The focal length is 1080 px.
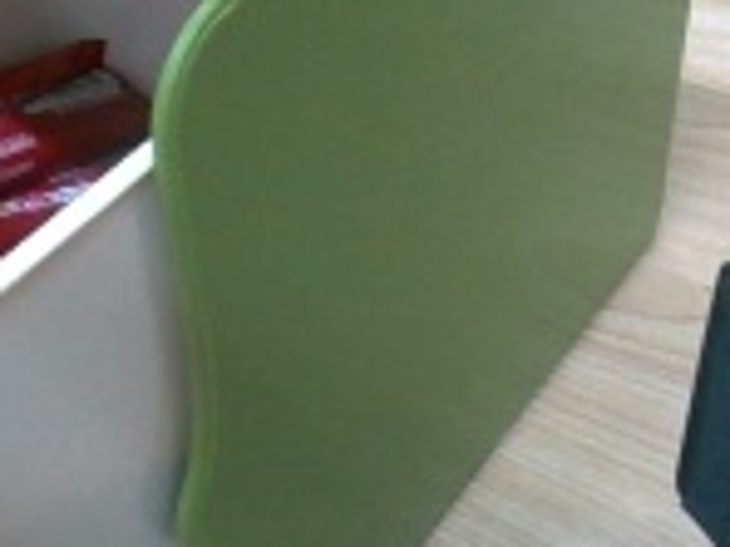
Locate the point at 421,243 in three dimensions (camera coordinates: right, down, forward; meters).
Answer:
(0.007, -0.004, 0.156)

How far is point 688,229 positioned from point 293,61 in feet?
0.555

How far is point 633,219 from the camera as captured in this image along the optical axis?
0.776 ft

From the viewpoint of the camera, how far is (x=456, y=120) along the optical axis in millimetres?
151

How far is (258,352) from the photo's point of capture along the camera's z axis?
128 mm

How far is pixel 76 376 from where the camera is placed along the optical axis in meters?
0.095

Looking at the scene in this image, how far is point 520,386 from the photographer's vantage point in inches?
8.47

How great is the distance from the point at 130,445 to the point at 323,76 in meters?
0.045

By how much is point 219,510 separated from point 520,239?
0.078 metres

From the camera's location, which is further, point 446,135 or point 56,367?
point 446,135

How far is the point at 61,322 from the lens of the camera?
0.091 meters

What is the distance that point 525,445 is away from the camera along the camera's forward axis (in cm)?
22.0

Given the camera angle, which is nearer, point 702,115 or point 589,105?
point 589,105

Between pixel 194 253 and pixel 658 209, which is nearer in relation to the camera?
pixel 194 253

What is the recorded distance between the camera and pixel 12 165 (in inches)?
7.75

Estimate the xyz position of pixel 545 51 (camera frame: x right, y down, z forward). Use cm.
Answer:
(2.6, -3.3, 16.8)

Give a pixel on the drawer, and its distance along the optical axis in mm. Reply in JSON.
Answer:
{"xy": [17, 500], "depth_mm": 96}

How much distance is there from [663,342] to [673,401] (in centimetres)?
1.6
